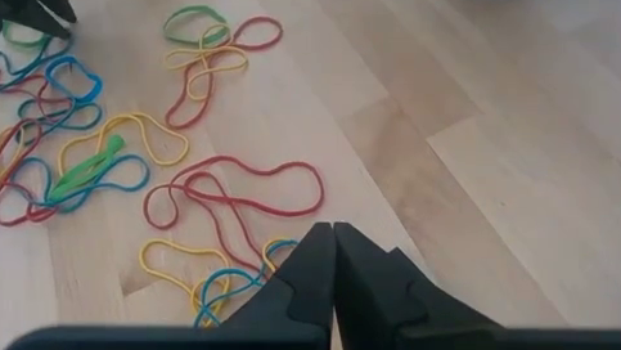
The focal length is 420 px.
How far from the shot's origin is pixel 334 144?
0.311 metres

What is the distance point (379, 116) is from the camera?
1.044ft

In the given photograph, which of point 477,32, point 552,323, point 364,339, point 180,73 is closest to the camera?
point 364,339

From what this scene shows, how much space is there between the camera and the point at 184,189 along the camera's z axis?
30.6 centimetres

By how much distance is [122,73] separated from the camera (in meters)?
0.380

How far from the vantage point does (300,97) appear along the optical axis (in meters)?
0.338

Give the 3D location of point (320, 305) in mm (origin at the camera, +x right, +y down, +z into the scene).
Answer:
(2, 20, 65)

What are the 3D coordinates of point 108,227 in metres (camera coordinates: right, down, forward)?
(-0.150, 0.039, 0.301)

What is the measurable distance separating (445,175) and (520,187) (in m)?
0.046

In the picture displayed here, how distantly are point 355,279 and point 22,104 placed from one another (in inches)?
16.33

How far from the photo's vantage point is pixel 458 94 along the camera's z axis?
0.319 m

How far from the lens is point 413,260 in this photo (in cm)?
26.1

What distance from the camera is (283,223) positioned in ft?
0.935

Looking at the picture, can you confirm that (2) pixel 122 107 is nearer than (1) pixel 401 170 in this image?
No

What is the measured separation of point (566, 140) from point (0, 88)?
1.613 feet

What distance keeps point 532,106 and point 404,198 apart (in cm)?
11.8

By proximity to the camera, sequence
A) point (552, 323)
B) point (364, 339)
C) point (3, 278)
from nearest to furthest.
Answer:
point (364, 339) → point (552, 323) → point (3, 278)

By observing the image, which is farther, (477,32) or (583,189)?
(477,32)

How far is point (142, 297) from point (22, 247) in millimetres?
113

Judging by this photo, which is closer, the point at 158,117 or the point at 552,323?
the point at 552,323

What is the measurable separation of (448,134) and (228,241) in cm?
17.2

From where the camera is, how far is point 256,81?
35.3 centimetres

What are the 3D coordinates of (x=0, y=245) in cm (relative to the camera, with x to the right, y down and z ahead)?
(-23.8, 5.4, 30.4)
